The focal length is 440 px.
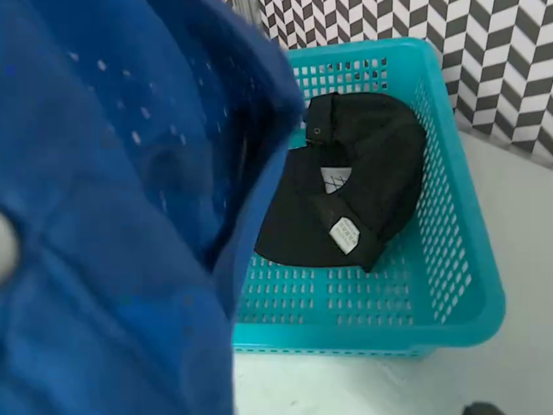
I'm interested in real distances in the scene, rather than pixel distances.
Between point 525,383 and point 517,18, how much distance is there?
308 mm

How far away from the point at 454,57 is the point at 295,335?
1.171 feet

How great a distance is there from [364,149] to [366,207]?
0.191ft

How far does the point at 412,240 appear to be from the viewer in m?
0.478

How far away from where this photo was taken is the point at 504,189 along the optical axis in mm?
509

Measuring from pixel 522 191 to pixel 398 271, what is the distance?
6.49 inches

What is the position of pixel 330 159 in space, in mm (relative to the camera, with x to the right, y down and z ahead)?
(62, -55, 531)

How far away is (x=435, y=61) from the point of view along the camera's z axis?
0.497 meters

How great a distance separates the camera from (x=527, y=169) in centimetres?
52.3

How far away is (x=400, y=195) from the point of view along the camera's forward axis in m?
0.462

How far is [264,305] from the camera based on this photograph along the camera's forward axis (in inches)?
17.84

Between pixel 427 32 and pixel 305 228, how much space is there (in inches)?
10.18

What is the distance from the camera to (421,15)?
51.8cm

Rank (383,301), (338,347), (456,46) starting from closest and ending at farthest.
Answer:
(338,347) → (383,301) → (456,46)

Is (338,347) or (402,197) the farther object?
(402,197)

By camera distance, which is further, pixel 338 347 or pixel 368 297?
pixel 368 297

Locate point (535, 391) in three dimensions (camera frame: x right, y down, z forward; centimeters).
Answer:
(19.7, 13.0, 38.1)

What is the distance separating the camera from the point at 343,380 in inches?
15.63

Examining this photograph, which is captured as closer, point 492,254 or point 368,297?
point 492,254

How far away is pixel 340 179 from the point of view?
52.2 centimetres

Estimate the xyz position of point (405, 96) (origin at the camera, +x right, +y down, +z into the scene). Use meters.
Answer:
(0.155, -0.129, 0.553)

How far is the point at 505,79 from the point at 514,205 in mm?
125

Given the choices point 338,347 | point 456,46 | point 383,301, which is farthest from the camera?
point 456,46
